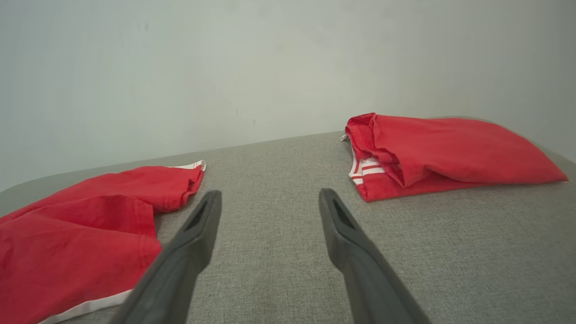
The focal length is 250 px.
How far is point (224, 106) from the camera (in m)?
0.555
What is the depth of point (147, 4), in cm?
46.3
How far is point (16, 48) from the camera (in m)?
0.505
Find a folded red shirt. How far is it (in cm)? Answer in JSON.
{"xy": [449, 151], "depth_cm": 25.4}
